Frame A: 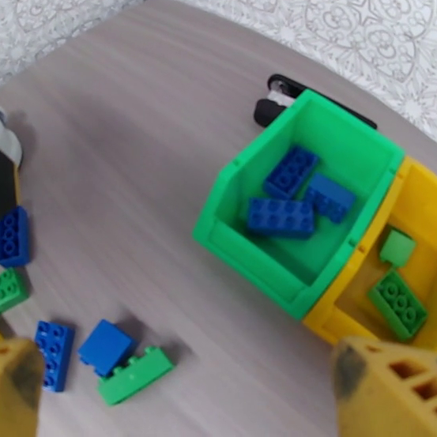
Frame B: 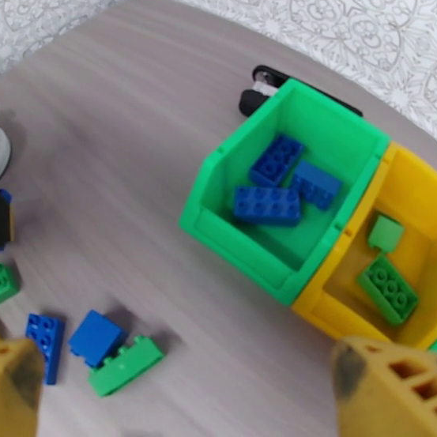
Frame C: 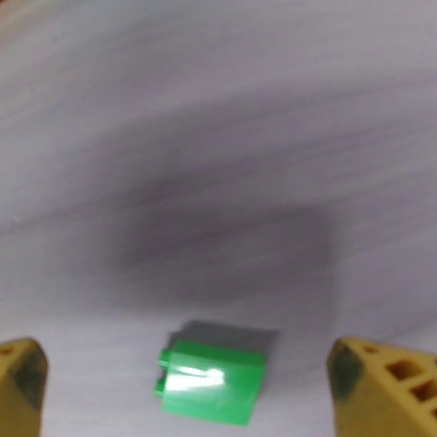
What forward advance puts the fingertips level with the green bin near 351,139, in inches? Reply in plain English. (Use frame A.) 9.1 inches in the pointing direction.
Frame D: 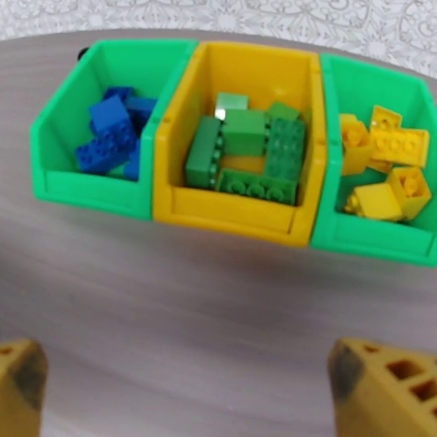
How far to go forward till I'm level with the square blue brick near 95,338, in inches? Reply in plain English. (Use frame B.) Approximately 4.2 inches.
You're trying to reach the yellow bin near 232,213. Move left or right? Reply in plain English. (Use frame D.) I'd say right.
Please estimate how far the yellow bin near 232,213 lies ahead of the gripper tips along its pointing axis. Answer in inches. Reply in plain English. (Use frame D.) That'd be 5.9 inches.
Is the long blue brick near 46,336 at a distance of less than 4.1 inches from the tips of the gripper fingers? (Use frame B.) no
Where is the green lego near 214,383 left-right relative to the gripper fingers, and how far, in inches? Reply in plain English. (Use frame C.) Something like 0.3 inches right.
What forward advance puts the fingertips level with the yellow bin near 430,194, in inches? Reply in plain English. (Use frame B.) That'd be 6.9 inches.
